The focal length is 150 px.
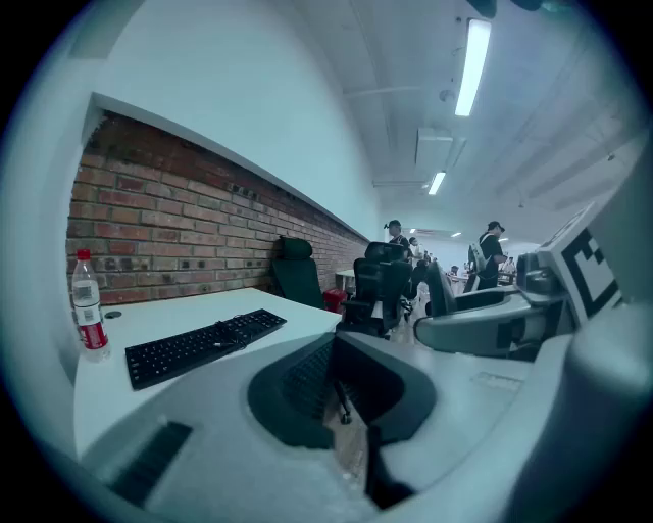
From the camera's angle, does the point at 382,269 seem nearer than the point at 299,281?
No

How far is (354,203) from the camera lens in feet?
7.194

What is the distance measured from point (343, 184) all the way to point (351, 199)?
0.347 meters

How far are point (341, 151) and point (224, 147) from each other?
1.452 m

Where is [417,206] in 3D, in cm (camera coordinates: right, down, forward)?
(252.9, -155.1, 397.4)

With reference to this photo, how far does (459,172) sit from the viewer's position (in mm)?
2516

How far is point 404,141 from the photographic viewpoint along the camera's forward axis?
2224mm

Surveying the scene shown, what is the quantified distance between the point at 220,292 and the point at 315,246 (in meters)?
1.040

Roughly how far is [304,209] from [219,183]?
2.564 ft

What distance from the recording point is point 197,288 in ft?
1.948

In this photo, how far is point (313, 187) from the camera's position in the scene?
45.88 inches

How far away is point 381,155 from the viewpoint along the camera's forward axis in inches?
108.63

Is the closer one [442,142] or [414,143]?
[442,142]

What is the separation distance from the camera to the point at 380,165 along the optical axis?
311.2cm

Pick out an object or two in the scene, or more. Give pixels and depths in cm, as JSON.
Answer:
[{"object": "keyboard", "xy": [204, 346], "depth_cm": 26.7}]

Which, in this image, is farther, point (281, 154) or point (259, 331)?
point (281, 154)

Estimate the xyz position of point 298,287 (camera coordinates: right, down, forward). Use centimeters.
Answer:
(-21.8, 18.7, 103.5)

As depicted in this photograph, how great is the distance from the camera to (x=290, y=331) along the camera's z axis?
18.54 inches
